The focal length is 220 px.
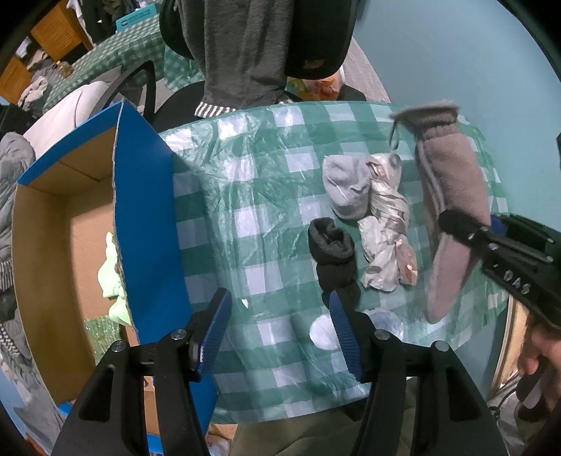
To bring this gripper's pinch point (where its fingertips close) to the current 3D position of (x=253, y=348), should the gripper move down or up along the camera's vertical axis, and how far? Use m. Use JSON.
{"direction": "down", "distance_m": 0.087}

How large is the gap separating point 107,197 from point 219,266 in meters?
0.185

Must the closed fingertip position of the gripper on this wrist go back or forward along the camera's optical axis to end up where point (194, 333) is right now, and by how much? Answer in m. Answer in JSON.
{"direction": "back", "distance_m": 0.053}

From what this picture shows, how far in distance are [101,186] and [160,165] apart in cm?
12.5

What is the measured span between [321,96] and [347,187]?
0.687m

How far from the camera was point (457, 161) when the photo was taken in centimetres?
11.2

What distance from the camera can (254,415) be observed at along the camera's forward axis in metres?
0.200

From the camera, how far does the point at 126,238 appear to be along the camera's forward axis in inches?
4.55

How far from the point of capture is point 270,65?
37.4 cm

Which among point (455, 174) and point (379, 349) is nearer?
point (379, 349)

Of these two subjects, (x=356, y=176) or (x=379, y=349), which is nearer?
(x=379, y=349)

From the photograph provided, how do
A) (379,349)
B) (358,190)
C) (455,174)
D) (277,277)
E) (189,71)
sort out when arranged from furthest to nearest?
(189,71) → (277,277) → (358,190) → (455,174) → (379,349)

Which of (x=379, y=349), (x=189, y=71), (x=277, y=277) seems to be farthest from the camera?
(x=189, y=71)

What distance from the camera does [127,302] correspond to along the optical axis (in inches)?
3.97

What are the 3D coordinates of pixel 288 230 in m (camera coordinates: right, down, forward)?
(0.010, -0.006, 0.223)

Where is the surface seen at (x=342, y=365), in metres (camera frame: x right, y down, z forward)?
(0.074, 0.151, 0.212)

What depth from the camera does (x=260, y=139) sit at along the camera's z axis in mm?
230

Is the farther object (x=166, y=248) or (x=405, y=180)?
(x=405, y=180)

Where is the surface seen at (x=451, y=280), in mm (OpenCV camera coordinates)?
(138, 35, 129)

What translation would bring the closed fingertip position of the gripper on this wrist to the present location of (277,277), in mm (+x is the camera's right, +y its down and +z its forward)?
(-2, 8, 88)

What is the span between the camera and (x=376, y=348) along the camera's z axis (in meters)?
0.068

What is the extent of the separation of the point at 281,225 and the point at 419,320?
0.217 m

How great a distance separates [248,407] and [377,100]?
0.891 metres

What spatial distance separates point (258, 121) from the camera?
232 millimetres

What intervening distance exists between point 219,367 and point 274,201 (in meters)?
0.197

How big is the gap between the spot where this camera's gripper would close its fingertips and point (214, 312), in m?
0.048

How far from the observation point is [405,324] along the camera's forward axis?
21.9cm
